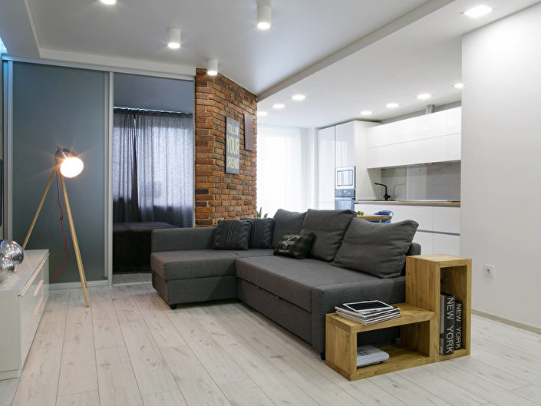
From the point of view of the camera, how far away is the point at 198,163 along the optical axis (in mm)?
5138

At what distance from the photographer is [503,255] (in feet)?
10.9

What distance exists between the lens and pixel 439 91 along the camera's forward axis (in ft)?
18.3

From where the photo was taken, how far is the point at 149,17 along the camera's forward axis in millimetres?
3662

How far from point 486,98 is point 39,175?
449cm

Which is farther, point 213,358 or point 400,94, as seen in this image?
point 400,94

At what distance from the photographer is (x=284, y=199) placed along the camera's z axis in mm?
8354

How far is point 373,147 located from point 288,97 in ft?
6.61

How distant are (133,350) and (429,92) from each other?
4.84m

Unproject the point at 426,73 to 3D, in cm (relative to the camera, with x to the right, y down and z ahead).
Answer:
(178, -148, 477)

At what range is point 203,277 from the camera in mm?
3855

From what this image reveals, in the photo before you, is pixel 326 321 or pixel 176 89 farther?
pixel 176 89

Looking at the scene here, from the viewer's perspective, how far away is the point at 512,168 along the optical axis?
3274mm

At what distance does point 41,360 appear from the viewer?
2601 millimetres

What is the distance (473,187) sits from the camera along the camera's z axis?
3.56 meters

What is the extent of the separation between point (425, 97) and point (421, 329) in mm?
4140

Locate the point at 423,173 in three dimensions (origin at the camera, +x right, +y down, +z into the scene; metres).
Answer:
(2.43, -0.46, 6.61)

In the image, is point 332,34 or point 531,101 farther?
point 332,34

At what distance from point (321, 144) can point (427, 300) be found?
5827 mm

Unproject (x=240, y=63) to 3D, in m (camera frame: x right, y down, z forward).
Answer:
(-0.35, -1.63, 4.85)

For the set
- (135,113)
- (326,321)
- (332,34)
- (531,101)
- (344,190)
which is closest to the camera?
(326,321)

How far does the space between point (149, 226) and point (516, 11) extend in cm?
421

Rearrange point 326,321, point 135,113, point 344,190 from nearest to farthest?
point 326,321
point 135,113
point 344,190
